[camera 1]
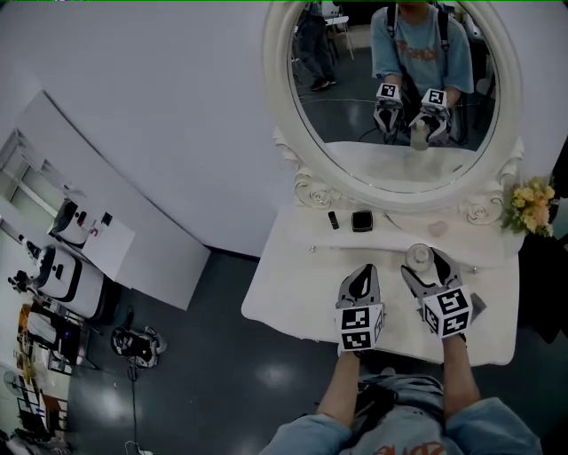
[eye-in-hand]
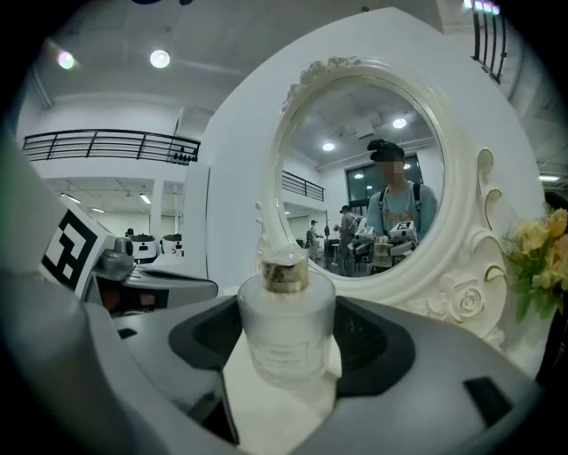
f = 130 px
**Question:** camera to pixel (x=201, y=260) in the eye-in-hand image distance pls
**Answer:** About 136 centimetres.

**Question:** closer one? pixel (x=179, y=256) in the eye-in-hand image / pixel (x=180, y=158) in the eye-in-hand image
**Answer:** Pixel (x=179, y=256) in the eye-in-hand image.

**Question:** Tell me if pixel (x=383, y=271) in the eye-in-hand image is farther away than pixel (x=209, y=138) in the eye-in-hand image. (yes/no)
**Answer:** No.

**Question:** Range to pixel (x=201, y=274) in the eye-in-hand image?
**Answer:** About 136 centimetres.

